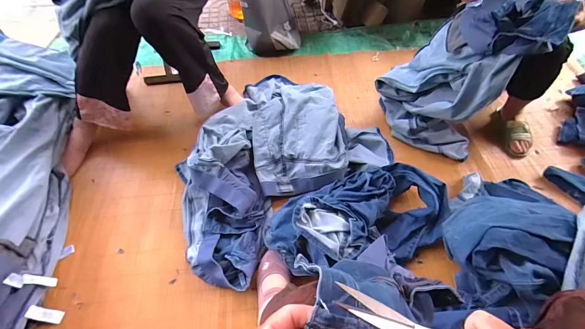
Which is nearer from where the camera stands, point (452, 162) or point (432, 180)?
point (432, 180)

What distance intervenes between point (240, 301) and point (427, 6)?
154.7 cm

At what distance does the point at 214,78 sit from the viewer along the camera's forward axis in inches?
40.64

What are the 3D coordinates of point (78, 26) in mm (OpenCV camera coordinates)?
(-623, -403, 879)

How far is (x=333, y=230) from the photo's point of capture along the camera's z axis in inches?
28.88

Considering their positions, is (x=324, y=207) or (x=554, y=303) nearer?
(x=554, y=303)

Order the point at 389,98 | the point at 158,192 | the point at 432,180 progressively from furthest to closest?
the point at 389,98
the point at 158,192
the point at 432,180

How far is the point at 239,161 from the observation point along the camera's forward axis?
92.1 cm

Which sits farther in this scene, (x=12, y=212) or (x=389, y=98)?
(x=389, y=98)

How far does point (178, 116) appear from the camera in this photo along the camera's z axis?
118.6 centimetres

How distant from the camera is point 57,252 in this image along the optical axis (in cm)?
83.8

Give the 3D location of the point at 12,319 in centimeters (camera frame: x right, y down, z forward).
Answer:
(-65.1, 36.1, 70.1)

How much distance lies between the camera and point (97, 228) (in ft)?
2.940

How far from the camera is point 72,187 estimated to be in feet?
3.191

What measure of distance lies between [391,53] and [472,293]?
109.9 centimetres

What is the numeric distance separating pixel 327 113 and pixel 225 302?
635 mm

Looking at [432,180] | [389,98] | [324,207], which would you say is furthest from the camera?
[389,98]

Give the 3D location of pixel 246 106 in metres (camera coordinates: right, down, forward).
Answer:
(-0.167, -0.213, 1.093)

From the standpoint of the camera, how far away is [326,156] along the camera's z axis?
2.990ft

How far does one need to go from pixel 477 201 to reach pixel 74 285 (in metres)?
1.075

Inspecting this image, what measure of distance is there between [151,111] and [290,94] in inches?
23.46

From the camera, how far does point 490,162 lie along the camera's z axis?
3.227 feet

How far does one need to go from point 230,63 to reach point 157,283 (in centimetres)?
98.2
